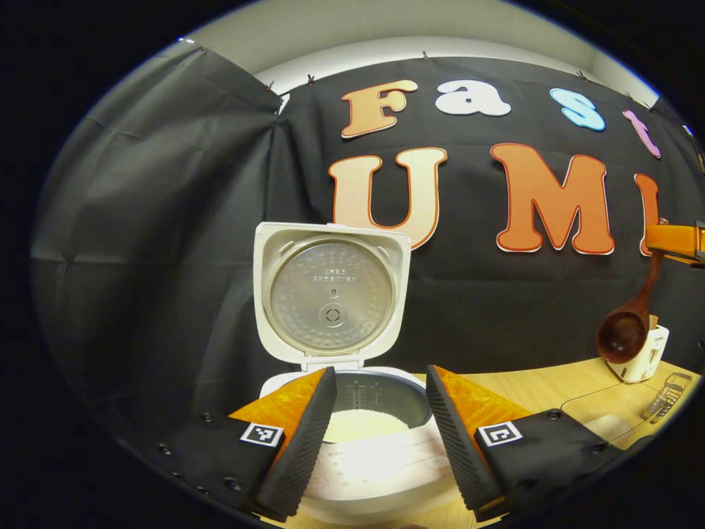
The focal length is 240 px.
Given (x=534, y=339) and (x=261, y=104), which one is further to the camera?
(x=261, y=104)

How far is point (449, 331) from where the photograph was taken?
0.531m

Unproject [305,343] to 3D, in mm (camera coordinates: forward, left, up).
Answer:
(347, 76, -140)

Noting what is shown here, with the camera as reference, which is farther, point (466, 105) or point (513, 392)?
point (466, 105)

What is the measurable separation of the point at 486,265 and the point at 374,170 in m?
0.394

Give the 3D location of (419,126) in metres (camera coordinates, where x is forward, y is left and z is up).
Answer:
(0.534, -0.174, 0.440)

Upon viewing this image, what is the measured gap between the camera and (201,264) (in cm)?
55.7

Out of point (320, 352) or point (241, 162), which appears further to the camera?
point (241, 162)

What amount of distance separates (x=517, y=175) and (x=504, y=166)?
39mm

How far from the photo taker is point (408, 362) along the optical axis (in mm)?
591

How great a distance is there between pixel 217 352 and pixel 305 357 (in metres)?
0.385

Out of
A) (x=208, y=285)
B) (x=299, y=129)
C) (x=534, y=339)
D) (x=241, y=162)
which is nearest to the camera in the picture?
(x=534, y=339)

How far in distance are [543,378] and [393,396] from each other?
468 millimetres

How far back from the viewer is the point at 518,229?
1.386ft

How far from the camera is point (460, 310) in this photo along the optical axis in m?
0.512

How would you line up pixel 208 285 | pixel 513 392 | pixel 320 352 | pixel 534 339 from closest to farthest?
pixel 320 352 → pixel 513 392 → pixel 534 339 → pixel 208 285

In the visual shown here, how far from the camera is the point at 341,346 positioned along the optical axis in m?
0.366

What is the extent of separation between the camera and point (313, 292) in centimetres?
34.1

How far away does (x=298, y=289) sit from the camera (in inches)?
13.13

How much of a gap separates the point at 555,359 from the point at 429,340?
408 mm

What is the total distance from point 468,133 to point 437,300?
502mm

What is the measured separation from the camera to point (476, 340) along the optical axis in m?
0.512

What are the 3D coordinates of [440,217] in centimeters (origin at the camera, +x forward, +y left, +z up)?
(50.6, -20.1, 12.4)
